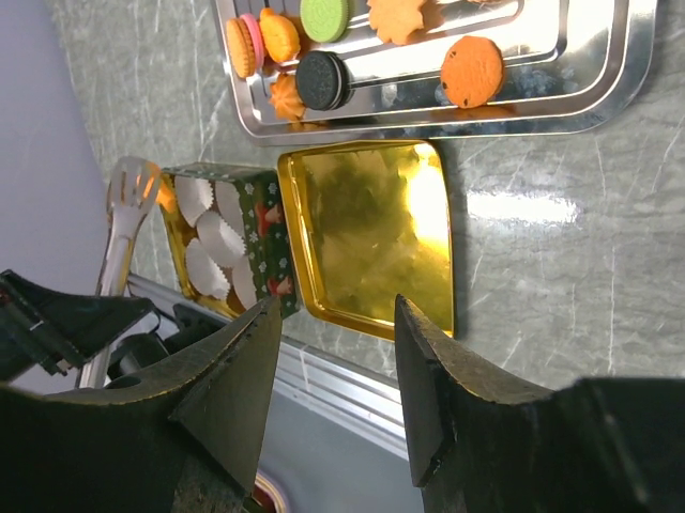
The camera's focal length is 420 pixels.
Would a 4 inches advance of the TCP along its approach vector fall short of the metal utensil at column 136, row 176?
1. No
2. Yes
2

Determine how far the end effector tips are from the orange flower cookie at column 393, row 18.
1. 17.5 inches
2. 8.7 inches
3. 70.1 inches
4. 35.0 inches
2

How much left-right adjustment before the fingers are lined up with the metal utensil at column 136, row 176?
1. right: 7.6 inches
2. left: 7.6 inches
2

